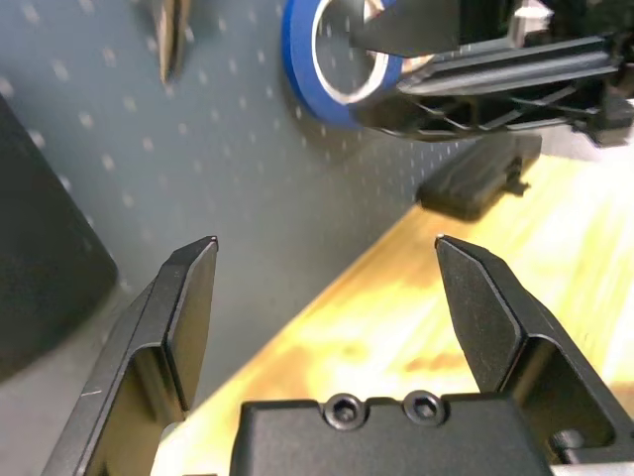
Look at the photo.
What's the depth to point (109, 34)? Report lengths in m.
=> Roughly 0.200 m
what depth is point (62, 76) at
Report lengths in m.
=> Roughly 0.190 m
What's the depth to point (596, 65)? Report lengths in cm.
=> Roughly 16.7 cm
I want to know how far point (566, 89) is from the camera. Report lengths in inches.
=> Roughly 6.9 in
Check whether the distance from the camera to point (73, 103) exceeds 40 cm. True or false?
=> False
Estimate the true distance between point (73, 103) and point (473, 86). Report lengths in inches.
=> Roughly 8.0 in
